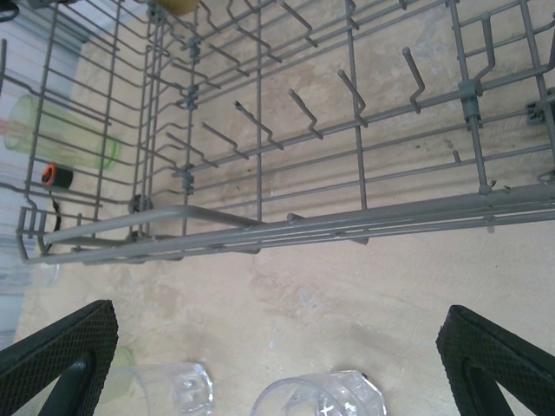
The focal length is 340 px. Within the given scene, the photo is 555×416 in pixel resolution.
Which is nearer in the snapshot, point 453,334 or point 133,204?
point 453,334

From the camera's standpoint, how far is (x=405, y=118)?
31.9 cm

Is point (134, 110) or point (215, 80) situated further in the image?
point (134, 110)

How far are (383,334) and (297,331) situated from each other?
84 mm

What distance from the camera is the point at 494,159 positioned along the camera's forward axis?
0.27m

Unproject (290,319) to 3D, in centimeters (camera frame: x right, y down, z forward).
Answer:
(1.5, 11.3, 34.0)

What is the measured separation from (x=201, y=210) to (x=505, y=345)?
0.414ft

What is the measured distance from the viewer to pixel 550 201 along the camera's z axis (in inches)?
4.88

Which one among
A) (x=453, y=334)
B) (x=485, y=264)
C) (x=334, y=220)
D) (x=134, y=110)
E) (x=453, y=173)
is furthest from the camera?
(x=134, y=110)

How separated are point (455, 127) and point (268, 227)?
8.01 inches

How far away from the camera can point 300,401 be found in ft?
1.03

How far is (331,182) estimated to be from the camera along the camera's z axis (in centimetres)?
34.7

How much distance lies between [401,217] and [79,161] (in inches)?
18.99

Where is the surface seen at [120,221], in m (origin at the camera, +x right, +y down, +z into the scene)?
(-0.079, 0.008, 0.173)

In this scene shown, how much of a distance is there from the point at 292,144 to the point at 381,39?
0.14 metres

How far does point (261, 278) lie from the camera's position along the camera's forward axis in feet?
1.21

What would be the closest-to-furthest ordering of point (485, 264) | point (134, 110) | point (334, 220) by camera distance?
point (334, 220), point (485, 264), point (134, 110)

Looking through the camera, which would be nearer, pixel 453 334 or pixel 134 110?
pixel 453 334

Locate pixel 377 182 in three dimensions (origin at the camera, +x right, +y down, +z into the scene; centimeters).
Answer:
(9.6, -2.2, 32.1)

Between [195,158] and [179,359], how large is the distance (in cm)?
25.6

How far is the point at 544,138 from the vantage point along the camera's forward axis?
254 mm

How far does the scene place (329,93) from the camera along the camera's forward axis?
0.37 m

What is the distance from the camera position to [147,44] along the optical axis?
0.60 m
